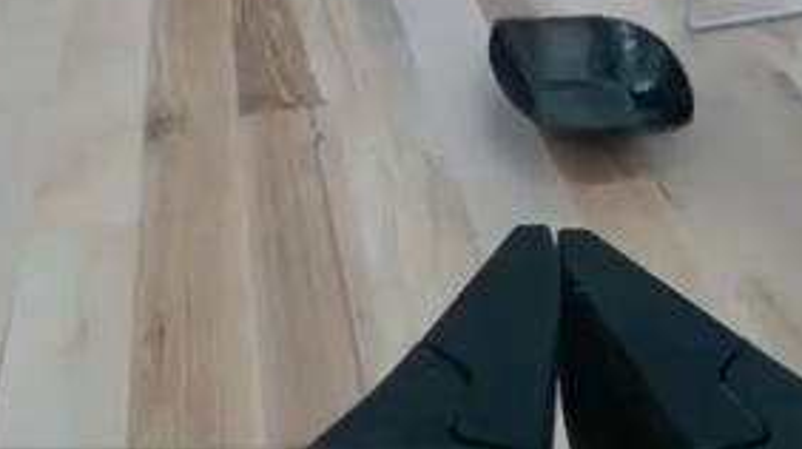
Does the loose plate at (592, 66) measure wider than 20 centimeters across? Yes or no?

no

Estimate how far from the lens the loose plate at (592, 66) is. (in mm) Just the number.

413

